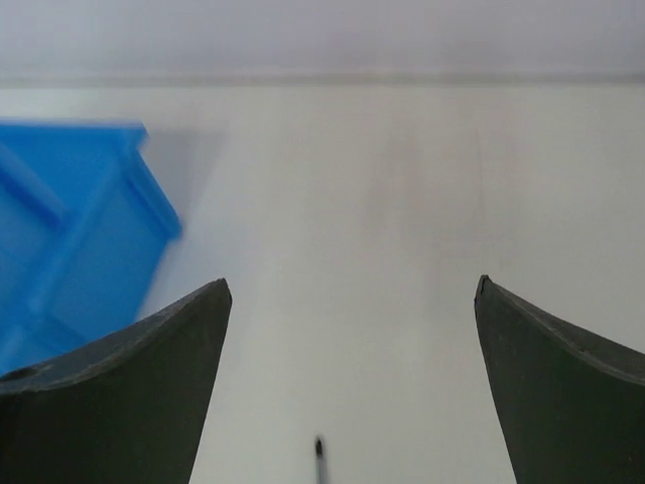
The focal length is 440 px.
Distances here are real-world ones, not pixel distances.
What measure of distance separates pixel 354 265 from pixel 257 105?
26.1 cm

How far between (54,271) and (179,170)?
221 mm

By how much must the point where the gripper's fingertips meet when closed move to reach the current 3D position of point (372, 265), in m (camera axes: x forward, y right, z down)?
(0.240, 0.035, 0.004)

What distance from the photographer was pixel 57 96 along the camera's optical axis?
0.596 metres

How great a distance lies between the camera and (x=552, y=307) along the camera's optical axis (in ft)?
1.129

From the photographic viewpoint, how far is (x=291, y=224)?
1.402ft

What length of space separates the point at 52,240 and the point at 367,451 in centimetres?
36.8

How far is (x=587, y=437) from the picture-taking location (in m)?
0.075

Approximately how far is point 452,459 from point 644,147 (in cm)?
37.4

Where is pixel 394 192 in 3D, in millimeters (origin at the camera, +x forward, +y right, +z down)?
(433, 73, -50)

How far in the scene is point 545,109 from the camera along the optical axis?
0.473 metres

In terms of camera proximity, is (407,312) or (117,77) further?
(117,77)

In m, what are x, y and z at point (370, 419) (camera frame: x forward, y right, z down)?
(0.317, 0.036, 0.131)

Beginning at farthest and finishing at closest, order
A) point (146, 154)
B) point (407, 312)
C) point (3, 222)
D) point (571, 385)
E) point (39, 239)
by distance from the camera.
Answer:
point (146, 154), point (39, 239), point (3, 222), point (407, 312), point (571, 385)

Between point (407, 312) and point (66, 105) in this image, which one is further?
point (66, 105)

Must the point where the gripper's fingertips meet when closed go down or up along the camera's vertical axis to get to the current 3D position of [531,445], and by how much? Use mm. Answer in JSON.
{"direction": "down", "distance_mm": 31}

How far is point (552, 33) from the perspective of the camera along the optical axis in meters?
0.473

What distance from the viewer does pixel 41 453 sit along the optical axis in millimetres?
63

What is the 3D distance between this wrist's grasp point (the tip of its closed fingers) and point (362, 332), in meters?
0.216

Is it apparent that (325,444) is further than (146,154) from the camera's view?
No

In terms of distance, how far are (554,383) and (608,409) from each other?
0.019 metres

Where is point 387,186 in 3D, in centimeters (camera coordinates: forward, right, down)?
(43.9, 6.7, -5.7)

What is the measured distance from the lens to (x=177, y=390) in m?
0.108

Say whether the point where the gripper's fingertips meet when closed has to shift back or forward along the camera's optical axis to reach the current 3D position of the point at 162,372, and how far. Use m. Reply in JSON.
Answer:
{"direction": "back", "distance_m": 0.049}

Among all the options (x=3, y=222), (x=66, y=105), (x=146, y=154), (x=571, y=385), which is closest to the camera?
(x=571, y=385)

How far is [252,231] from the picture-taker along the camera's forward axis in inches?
16.87

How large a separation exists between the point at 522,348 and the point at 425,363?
242 millimetres
